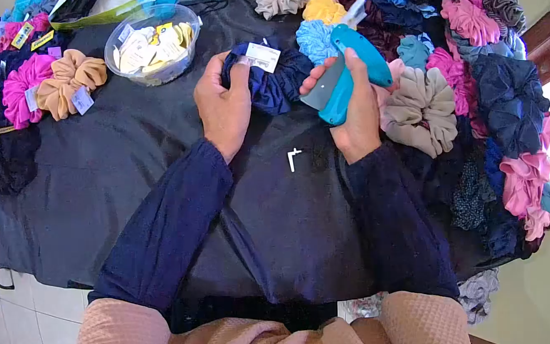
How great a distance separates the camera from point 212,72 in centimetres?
28.0

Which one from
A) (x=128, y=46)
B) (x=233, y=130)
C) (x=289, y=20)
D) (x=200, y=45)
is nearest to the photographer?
(x=233, y=130)

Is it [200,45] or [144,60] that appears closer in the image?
[144,60]

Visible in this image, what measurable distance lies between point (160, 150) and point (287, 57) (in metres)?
0.219

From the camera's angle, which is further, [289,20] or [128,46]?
[289,20]

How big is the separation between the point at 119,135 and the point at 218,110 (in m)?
0.165

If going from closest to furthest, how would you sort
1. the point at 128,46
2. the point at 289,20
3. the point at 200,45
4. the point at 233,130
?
the point at 233,130 < the point at 128,46 < the point at 200,45 < the point at 289,20

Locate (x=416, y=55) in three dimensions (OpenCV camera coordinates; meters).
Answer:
(0.229, -0.188, 0.335)

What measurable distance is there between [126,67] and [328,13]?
1.104 ft

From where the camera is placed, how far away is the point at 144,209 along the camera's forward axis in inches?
10.71

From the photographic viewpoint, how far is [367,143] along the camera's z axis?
0.967 feet

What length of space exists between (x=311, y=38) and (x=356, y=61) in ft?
0.383

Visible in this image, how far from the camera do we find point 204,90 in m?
0.277

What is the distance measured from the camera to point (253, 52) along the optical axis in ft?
0.964

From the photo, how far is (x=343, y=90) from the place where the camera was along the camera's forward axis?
308 mm

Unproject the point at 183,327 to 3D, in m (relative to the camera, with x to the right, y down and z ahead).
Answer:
(-0.128, 0.222, 0.298)

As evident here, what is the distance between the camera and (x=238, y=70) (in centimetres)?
28.3

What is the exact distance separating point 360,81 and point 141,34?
0.329 metres

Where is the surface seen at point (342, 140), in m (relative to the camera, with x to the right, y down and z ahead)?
(0.087, -0.040, 0.318)

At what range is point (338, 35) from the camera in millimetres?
289

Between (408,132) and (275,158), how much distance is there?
0.185 meters

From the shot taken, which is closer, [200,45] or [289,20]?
[200,45]

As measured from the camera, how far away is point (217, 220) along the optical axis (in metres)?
0.302
